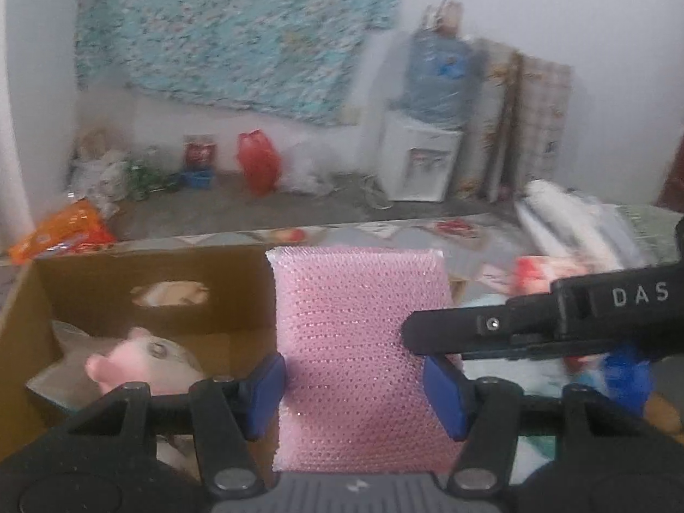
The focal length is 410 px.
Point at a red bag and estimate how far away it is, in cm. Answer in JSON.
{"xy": [257, 161], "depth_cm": 168.6}
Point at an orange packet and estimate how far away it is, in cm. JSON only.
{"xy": [62, 236], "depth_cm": 122.4}
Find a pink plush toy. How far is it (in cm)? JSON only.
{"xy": [123, 362], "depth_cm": 28.6}
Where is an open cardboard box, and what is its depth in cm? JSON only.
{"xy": [14, 319], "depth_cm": 27.5}
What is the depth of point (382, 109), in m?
1.767
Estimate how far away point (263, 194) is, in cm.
176.6
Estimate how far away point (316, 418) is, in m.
0.140
